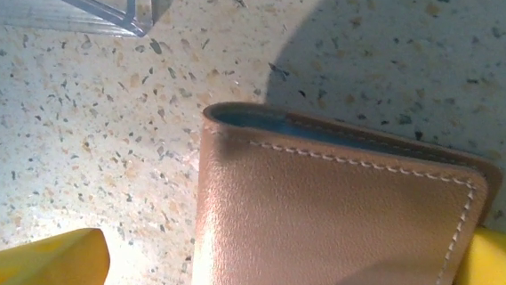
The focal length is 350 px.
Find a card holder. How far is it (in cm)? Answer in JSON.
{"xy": [333, 229], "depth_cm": 8.7}
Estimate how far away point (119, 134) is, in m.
0.124
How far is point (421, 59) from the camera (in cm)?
8.8
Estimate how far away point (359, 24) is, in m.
0.090
